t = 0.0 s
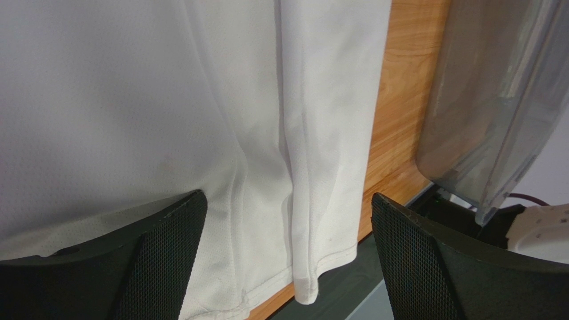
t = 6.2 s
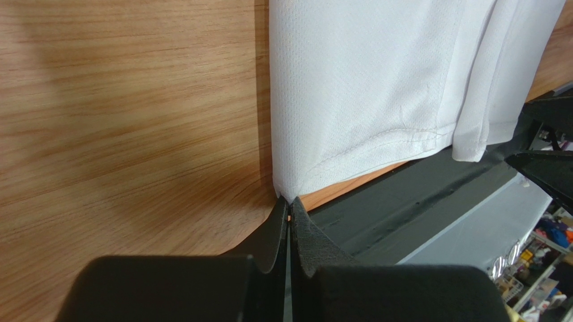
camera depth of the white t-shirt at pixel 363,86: 5.5 inches.
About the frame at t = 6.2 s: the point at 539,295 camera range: 118.7 inches.
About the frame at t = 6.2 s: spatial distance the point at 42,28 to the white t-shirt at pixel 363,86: 4.7 inches.
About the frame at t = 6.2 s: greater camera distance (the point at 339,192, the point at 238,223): The point at 339,192.
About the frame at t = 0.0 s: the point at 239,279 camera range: 7.9 inches.
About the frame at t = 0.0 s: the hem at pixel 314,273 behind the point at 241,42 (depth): 4.8 inches.
